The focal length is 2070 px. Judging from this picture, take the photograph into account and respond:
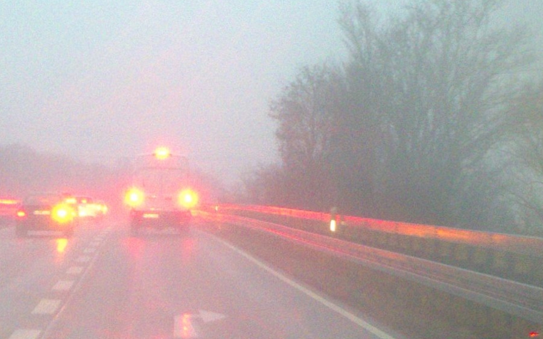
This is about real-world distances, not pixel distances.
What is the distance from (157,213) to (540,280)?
159ft

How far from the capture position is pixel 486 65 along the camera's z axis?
1935cm

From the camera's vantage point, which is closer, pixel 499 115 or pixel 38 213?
pixel 499 115

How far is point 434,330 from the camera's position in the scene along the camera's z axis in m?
22.0

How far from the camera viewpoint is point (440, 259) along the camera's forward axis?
63.6 ft

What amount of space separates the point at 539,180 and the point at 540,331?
1396 millimetres

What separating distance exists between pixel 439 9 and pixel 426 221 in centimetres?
197

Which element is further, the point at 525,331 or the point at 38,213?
the point at 38,213

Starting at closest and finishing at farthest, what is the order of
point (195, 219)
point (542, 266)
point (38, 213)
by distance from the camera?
point (542, 266), point (38, 213), point (195, 219)

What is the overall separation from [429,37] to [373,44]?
0.53m

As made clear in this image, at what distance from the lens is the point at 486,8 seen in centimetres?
1935

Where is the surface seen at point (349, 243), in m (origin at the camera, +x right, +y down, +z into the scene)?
(1.42, 1.35, 37.84)

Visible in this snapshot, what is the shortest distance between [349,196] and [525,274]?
1856 centimetres

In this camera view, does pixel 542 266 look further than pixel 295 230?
No

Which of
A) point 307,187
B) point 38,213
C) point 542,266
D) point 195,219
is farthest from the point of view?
point 195,219

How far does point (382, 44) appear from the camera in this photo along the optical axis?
63.5 feet

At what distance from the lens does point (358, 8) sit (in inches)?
770

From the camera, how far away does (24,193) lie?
206 ft

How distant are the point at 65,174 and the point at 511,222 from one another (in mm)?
44179

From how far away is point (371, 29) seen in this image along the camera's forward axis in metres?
19.5

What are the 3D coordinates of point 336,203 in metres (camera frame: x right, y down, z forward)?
(1.18, 0.62, 37.73)

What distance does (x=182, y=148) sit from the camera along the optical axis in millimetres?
67743

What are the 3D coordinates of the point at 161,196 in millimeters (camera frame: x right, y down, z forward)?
(-3602, 892, 67529)
